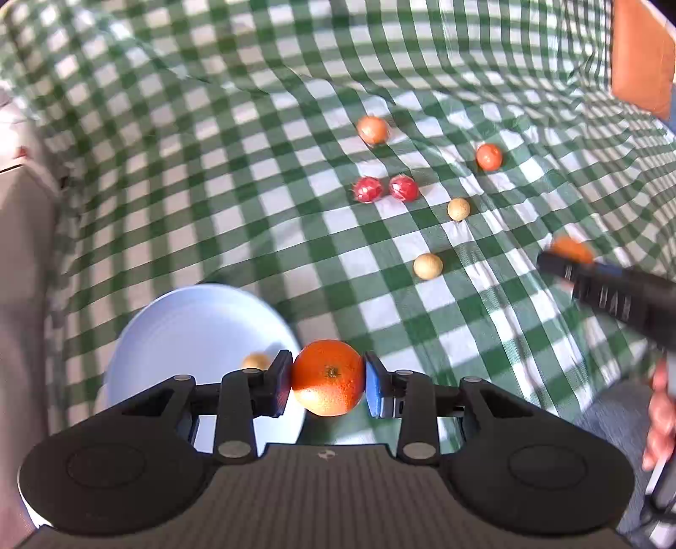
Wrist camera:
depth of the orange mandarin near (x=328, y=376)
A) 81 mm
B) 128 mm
B

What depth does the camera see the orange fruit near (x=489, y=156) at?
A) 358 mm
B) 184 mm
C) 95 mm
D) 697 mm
A

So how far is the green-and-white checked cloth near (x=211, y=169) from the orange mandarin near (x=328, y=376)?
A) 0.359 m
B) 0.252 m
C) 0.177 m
A

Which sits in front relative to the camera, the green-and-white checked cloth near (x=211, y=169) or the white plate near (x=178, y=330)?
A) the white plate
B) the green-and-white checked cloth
A

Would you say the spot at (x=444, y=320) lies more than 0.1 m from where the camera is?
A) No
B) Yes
B

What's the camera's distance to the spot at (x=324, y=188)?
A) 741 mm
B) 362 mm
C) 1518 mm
B

